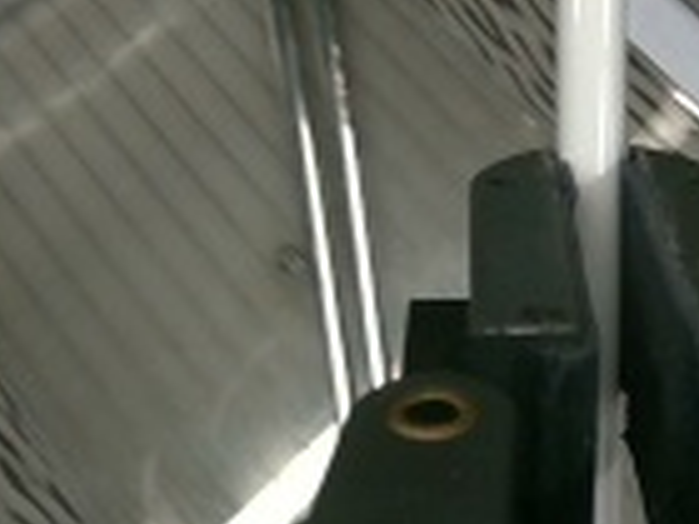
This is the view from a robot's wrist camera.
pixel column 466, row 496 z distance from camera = 6.3 cm.
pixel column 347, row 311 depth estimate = 27.7 cm.
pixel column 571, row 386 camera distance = 7.2 cm.
